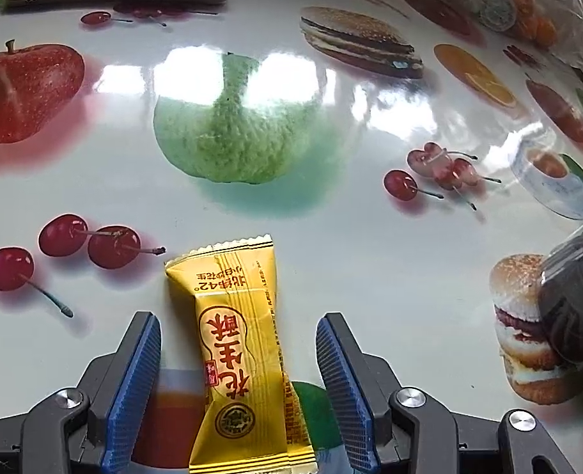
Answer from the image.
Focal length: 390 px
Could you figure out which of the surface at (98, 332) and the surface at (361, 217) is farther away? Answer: surface at (361, 217)
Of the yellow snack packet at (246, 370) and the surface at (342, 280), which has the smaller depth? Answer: yellow snack packet at (246, 370)
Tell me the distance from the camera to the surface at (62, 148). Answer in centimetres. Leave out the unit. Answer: 14.5
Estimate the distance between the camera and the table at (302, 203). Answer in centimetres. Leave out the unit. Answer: 16.4
